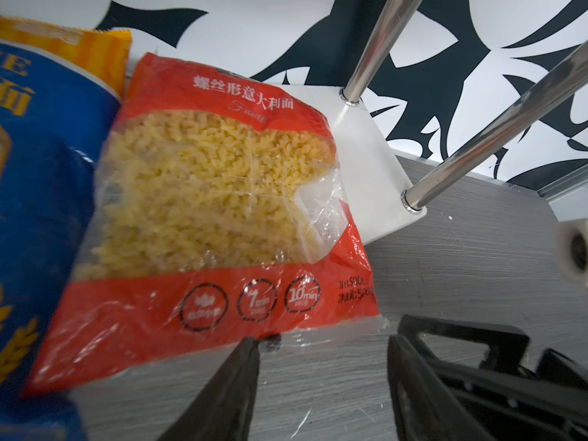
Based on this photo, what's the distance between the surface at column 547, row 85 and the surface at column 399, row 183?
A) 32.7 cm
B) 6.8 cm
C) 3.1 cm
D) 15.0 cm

D

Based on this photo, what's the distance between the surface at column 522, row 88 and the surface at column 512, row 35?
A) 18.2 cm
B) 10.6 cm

B

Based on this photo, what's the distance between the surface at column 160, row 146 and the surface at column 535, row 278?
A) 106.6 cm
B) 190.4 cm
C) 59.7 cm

C

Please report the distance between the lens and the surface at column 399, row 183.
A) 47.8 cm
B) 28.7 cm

B

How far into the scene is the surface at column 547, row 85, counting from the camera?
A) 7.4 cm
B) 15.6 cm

B

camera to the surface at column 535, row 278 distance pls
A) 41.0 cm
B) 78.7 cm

A

